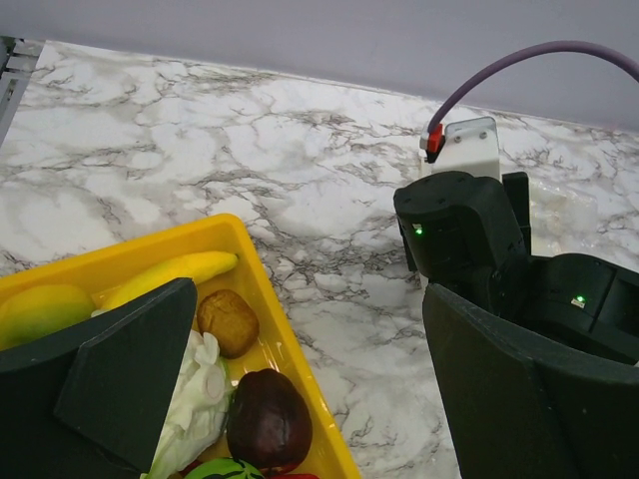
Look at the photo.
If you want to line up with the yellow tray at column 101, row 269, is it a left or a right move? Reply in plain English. Should be left.
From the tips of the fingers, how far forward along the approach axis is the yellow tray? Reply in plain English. Something like 5.2 inches.
